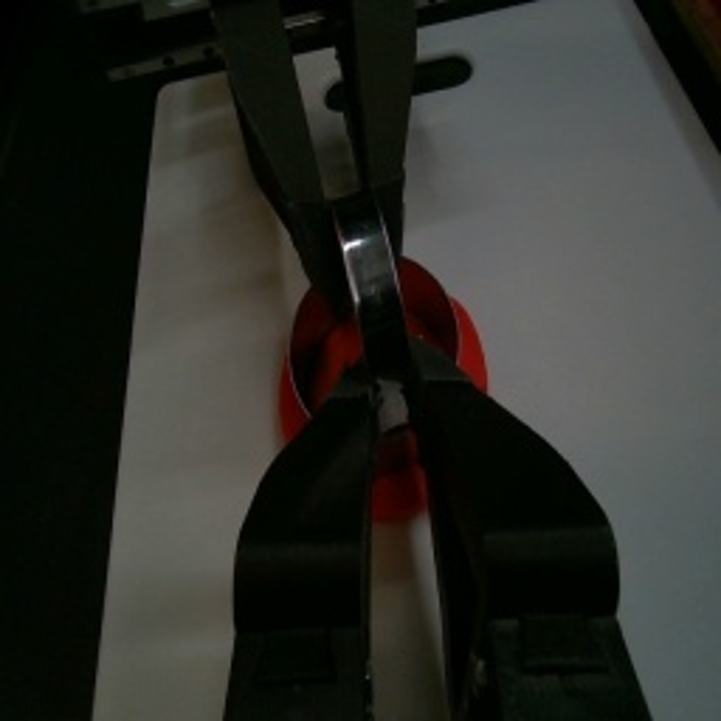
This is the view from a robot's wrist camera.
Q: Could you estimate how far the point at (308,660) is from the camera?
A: About 6.8 cm
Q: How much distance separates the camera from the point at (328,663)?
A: About 6.7 cm
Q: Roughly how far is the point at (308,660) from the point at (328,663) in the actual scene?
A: About 0.3 cm
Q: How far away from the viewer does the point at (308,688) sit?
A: About 6.5 cm
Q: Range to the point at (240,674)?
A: About 6.6 cm
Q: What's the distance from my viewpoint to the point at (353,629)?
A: About 7.1 cm
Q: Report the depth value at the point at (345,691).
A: About 6.5 cm
